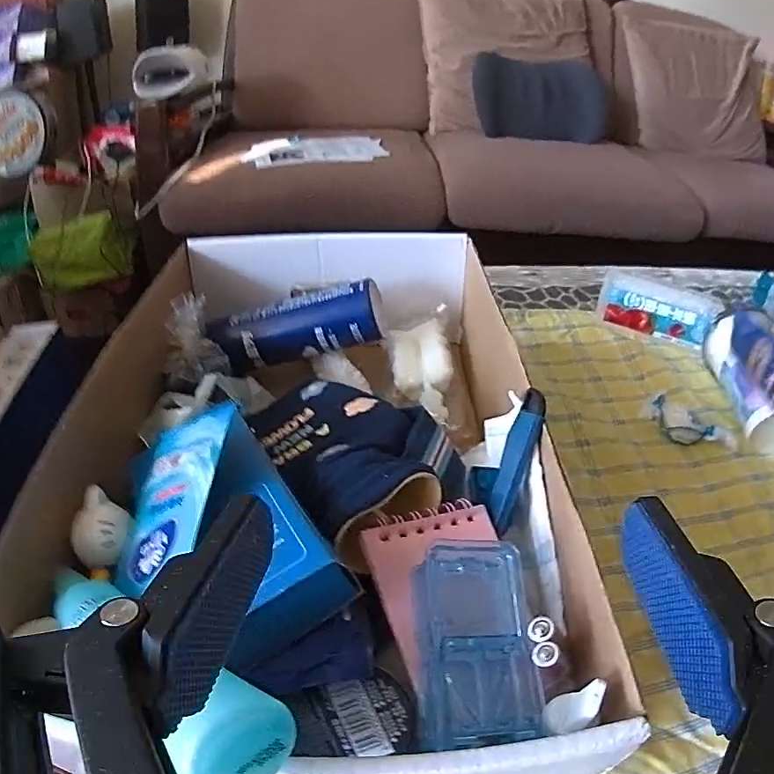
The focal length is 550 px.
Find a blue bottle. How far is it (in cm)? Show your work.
Position in the image: (310, 319)
Edge pixels: (288, 299), (302, 357)
Size in pixels = sqrt((302 - 288)^2 + (357 - 299)^2) = 60 px
Real size ≈ 4.6 cm
Depth = focal length * real size / size in pixels = 550 * 4.6 / 60 = 42.2 cm
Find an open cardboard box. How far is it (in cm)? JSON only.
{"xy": [328, 257], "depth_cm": 44.8}
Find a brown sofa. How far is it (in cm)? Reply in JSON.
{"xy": [539, 152], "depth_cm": 122.3}
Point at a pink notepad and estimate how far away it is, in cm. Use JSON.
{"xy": [433, 540], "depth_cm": 23.2}
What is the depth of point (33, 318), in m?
1.176
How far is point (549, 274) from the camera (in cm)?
66.5
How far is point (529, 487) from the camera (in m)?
0.256
